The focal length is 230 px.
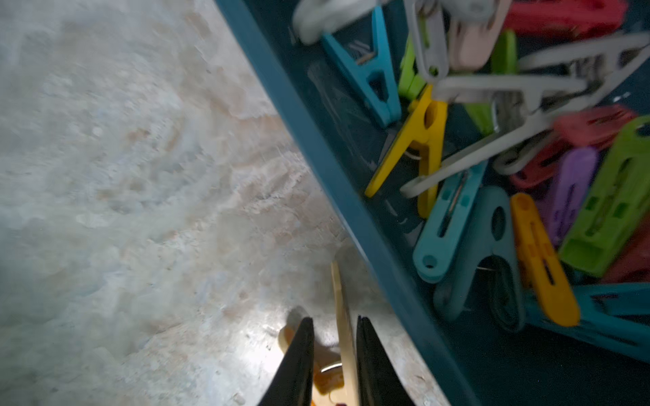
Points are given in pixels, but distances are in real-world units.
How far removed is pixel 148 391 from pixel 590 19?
26.1cm

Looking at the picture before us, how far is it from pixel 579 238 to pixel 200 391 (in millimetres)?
185

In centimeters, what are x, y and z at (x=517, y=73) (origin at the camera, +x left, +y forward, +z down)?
(-8.3, 10.0, -5.2)

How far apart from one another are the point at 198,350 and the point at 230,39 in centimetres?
14.9

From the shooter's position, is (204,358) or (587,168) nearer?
(587,168)

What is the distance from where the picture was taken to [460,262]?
3.88 inches

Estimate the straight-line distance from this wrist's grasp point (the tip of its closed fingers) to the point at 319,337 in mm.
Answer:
25

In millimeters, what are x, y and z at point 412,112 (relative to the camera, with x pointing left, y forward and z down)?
(-38, 103, -37)

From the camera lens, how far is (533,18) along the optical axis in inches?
3.82

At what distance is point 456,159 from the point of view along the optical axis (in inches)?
3.93

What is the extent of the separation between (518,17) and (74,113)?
8.47 inches

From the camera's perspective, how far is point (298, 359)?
2.79 inches

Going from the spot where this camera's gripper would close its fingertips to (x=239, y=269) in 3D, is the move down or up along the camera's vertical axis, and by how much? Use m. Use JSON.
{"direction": "up", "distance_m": 0.018}

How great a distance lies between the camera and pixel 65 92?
0.385ft

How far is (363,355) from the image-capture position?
0.251 feet

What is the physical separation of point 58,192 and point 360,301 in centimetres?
16.4

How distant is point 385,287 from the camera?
52mm

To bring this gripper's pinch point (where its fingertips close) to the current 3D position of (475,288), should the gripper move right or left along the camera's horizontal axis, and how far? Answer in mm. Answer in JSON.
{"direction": "right", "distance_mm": 71}

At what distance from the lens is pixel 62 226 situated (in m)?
0.12

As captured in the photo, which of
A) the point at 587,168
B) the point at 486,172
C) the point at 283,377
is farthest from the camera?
the point at 486,172

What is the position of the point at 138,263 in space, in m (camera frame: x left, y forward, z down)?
(0.098, 0.117, 0.030)

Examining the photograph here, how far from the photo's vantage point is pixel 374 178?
10.7cm

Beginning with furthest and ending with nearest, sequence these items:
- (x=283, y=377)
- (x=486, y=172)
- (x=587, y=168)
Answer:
1. (x=486, y=172)
2. (x=587, y=168)
3. (x=283, y=377)

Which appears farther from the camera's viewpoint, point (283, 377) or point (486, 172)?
point (486, 172)

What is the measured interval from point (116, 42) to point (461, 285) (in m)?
0.20

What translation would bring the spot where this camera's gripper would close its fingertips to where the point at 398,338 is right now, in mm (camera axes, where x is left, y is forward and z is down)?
(-35, 20, 14)

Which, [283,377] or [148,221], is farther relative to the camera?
[148,221]
